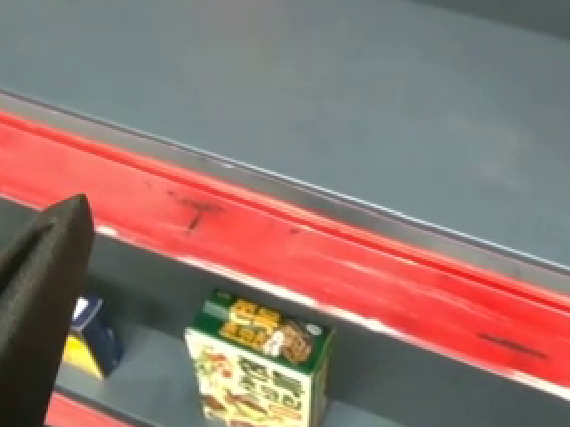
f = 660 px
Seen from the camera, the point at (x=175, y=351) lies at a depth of 67.9 cm.
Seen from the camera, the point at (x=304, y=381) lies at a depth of 51.1 cm.
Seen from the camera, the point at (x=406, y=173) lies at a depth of 27.8 cm.
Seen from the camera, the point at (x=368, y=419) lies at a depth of 60.6 cm.
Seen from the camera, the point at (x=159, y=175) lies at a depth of 28.0 cm.
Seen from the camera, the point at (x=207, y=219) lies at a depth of 28.2 cm.
